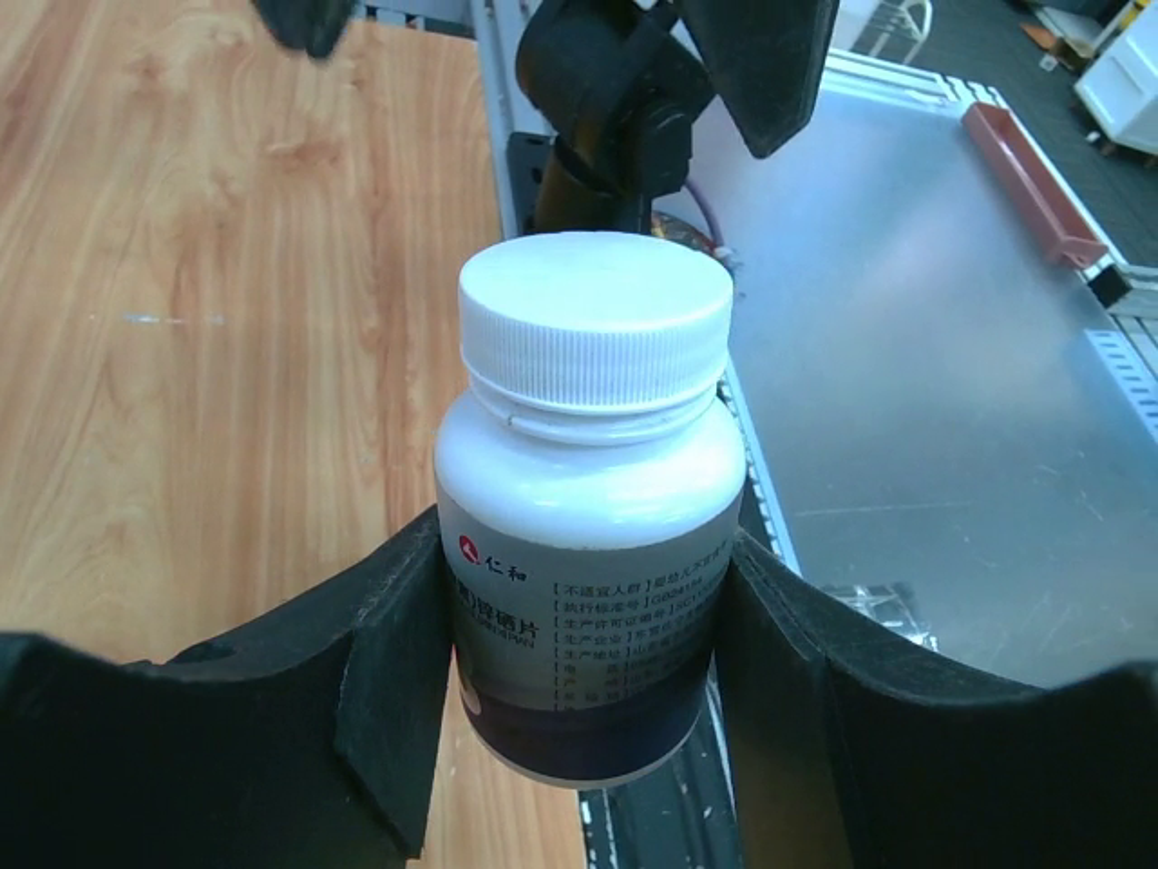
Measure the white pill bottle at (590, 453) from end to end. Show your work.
Physical span ≈ 9.2 cm
Edges: (590, 234), (590, 786)
Span in the image = 786 - 234 = 552 px
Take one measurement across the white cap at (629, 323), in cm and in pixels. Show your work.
Physical span ≈ 3.5 cm
Edges: (462, 323), (728, 323)
Span in the image = 728 - 462 = 266 px
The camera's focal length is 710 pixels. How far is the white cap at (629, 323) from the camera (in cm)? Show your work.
Distance = focal length · physical span / span in the image = 710 · 3.5 / 266 = 9.3 cm
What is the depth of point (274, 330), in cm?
34.3
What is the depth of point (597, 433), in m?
0.091
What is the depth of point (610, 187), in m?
0.350
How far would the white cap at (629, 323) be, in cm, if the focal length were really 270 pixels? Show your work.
Distance = focal length · physical span / span in the image = 270 · 3.5 / 266 = 3.6 cm
